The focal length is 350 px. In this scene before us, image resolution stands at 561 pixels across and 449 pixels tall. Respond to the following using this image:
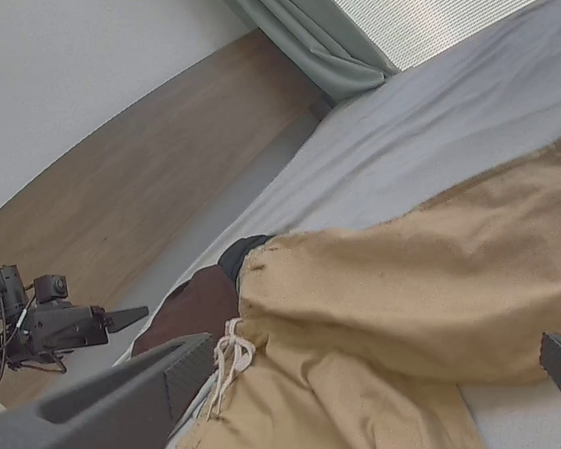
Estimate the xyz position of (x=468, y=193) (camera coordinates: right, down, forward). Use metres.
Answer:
(0.195, -0.028, 0.332)

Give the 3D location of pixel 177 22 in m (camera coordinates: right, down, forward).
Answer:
(-0.416, -0.719, 1.186)

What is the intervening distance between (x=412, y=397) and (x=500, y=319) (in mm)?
87

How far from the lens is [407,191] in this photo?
45.2 centimetres

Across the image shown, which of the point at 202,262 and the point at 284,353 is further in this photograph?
the point at 202,262

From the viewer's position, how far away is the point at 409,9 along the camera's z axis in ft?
3.28

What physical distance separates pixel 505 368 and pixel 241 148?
44.65 inches

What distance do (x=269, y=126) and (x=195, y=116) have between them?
10.67 inches

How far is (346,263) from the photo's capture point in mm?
396

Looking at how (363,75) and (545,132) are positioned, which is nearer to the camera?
(545,132)

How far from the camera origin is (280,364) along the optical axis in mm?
352

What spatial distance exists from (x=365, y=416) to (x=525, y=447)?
0.10m

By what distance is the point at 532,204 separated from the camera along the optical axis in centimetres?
23.5

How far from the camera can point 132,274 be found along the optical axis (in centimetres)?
99.1

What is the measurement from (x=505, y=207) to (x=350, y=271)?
0.17m

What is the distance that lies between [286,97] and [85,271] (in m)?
0.92

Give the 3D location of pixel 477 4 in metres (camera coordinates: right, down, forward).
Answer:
(0.601, -0.693, 0.850)

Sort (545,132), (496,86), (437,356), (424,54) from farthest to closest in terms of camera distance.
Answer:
(424,54), (496,86), (545,132), (437,356)

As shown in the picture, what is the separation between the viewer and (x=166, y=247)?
1.05 meters

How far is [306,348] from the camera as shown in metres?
0.34

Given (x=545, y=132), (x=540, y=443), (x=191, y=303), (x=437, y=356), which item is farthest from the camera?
(x=191, y=303)

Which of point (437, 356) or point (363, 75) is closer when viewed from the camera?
point (437, 356)

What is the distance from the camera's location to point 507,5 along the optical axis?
31.27 inches
